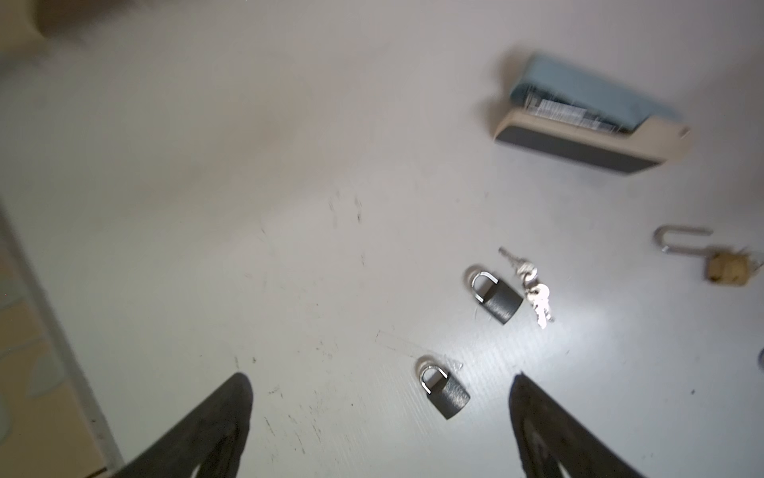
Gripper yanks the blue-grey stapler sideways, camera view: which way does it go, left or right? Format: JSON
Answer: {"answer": "left"}
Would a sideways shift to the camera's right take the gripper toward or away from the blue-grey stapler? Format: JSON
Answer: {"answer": "toward"}
